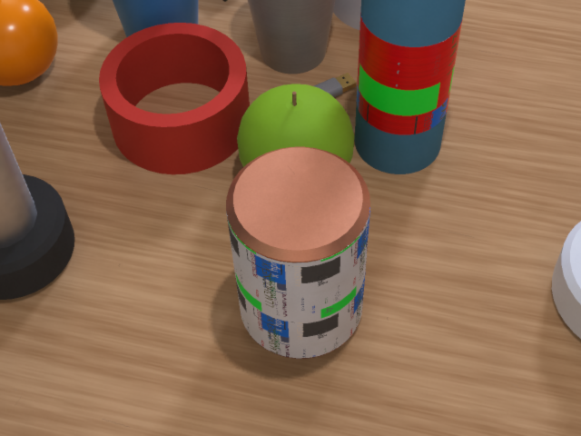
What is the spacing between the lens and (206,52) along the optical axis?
62.2cm

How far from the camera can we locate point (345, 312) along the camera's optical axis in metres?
0.489

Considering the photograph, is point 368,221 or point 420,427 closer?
point 368,221

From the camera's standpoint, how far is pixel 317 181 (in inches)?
17.91

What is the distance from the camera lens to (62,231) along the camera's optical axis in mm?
539

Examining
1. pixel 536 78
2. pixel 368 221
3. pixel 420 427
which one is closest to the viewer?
pixel 368 221

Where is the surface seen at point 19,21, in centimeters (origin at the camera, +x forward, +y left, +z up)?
(61.1, 18.7, 13.6)

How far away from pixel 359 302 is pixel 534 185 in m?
0.165

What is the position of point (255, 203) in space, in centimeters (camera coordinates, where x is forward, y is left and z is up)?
(44.7, 1.8, 0.8)

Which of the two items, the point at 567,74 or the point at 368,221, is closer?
the point at 368,221

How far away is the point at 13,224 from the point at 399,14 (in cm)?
25.3

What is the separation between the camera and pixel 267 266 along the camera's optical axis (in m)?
0.440

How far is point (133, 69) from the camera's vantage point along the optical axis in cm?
62.0

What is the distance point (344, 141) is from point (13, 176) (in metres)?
0.198

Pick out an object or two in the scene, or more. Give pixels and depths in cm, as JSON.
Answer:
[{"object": "can", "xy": [300, 249], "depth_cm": 43.0}]

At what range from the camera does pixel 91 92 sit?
2.135 ft

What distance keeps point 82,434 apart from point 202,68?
276 millimetres

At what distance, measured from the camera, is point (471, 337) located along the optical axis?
1.714ft
